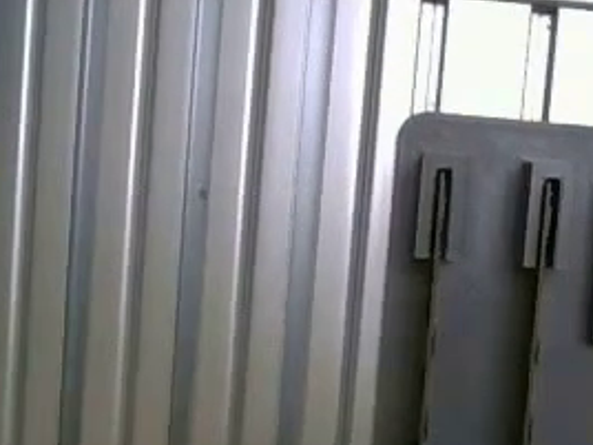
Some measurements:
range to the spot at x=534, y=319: 11.8 inches
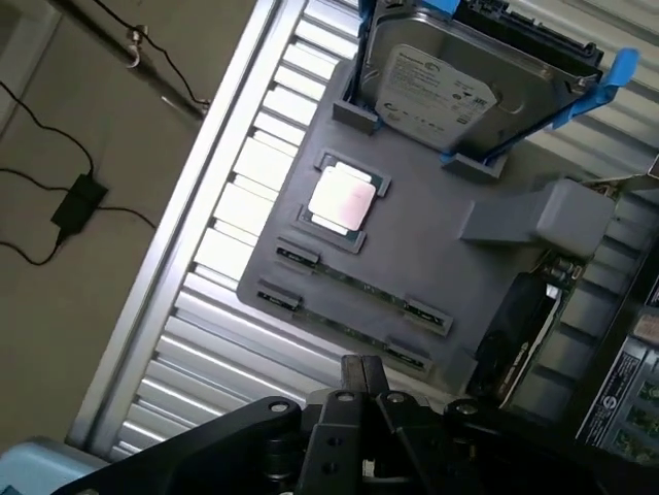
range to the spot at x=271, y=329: 13.1 inches
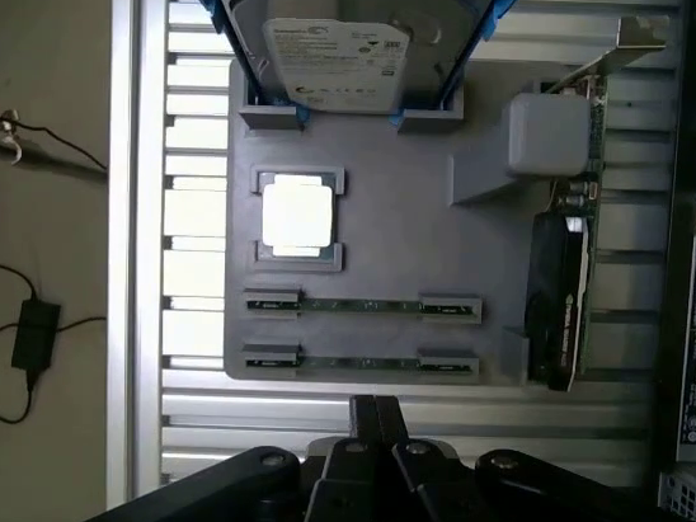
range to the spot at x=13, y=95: 46.8 inches
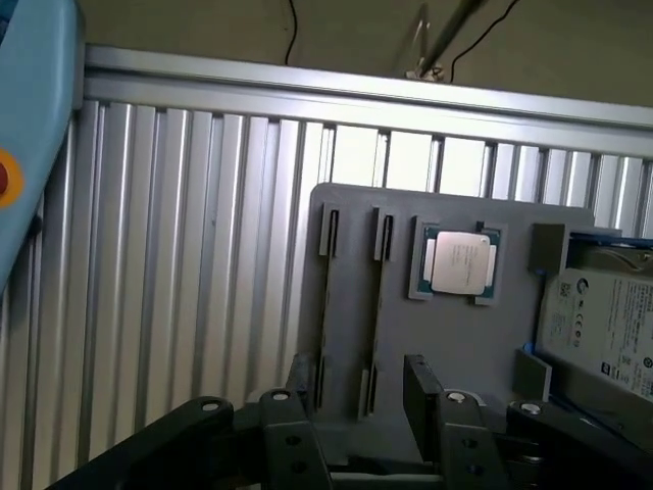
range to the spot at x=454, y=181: 11.6 inches
